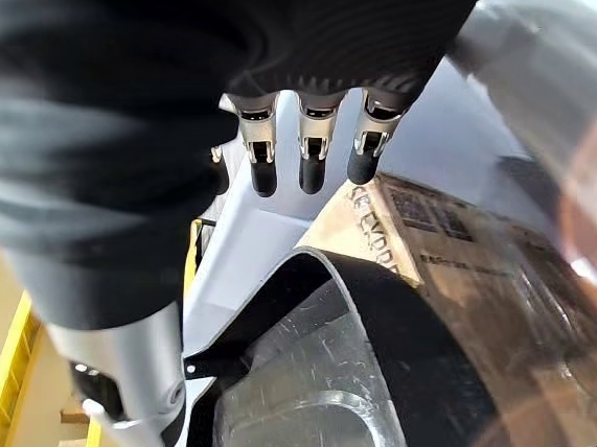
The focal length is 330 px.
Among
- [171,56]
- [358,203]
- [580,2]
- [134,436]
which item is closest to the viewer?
[171,56]

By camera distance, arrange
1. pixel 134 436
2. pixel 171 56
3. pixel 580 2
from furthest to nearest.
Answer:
pixel 580 2 → pixel 134 436 → pixel 171 56

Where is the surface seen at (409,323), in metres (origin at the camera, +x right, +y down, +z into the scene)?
(0.041, 0.037, 0.121)

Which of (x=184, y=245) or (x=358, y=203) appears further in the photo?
(x=358, y=203)

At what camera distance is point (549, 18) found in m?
0.148

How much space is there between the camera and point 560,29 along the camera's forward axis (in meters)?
0.144

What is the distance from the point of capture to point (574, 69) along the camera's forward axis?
138mm

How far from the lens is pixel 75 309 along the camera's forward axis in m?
0.062

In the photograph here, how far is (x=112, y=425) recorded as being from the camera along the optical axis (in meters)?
0.080

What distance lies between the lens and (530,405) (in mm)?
139

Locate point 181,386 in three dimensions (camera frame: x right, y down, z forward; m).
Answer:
(-0.033, 0.046, 0.089)

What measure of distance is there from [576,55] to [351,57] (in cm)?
12.0

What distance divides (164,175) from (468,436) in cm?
11.1

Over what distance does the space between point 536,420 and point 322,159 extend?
153mm

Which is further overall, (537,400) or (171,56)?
(537,400)

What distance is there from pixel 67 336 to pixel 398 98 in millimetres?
106

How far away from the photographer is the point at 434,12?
7.0cm

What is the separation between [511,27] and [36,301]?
0.671 feet

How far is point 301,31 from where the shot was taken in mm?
67

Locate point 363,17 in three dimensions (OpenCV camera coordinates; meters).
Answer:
(0.013, -0.040, 0.068)

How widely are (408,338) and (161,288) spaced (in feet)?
0.283

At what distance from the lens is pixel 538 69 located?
149mm

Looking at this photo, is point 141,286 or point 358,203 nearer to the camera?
point 141,286
